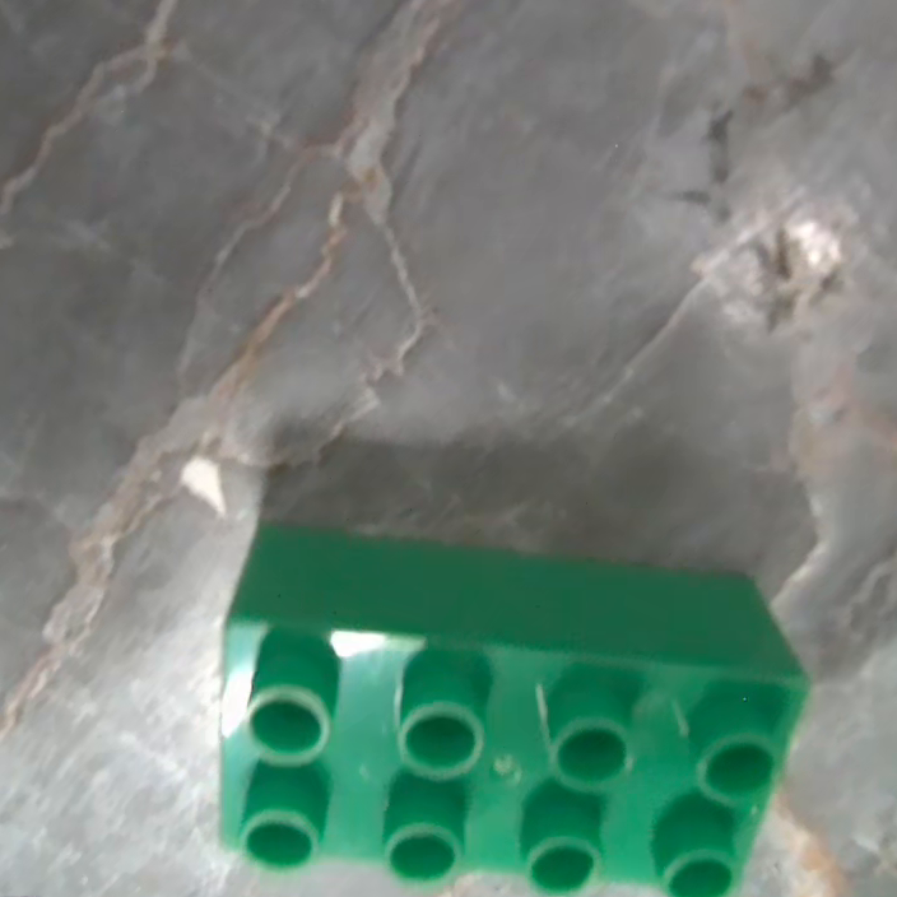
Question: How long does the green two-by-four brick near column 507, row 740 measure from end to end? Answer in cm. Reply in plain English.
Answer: In the real world, the longest dimension of the green two-by-four brick near column 507, row 740 is about 6.1 centimeters.

